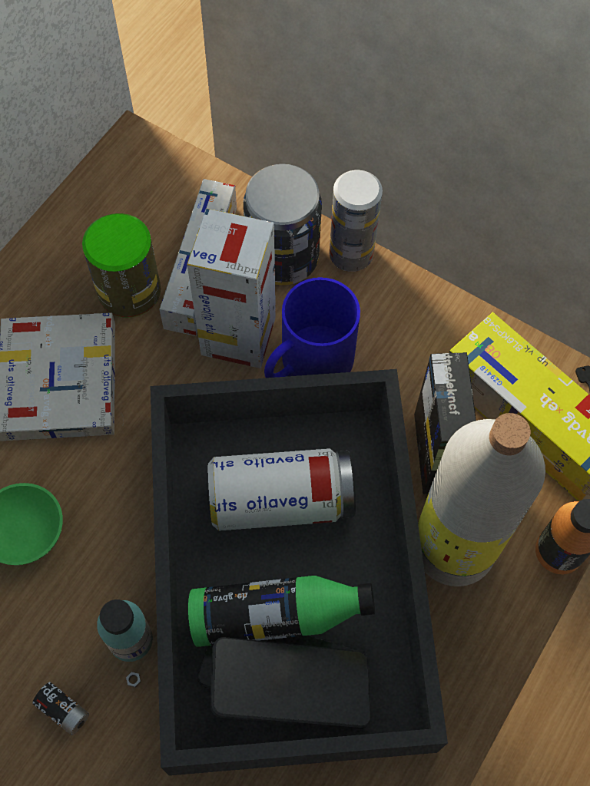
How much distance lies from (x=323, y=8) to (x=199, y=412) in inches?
20.92

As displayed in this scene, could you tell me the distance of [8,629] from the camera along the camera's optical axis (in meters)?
1.083

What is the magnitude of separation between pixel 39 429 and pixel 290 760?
436 mm

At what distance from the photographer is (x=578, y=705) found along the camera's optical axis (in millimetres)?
1923

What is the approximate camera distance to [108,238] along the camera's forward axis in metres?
1.152

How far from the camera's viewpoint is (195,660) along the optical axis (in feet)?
3.508

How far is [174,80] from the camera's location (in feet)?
8.269

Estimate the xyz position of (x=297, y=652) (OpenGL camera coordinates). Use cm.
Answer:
(0.3, -25.3, -103.7)

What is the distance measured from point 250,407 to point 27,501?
256mm

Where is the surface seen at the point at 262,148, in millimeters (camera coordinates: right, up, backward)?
(-50, 374, -1633)

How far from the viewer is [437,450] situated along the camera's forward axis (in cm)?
103.7

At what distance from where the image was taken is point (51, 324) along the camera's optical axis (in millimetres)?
1204

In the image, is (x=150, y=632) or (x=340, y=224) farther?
(x=340, y=224)

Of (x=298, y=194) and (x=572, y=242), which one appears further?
(x=572, y=242)

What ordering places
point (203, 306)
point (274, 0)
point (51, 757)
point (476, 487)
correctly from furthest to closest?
point (274, 0), point (203, 306), point (51, 757), point (476, 487)

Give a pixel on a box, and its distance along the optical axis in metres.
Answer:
(442, 410), 1.027 metres

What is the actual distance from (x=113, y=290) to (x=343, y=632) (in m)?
0.446

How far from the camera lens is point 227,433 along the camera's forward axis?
1173 millimetres
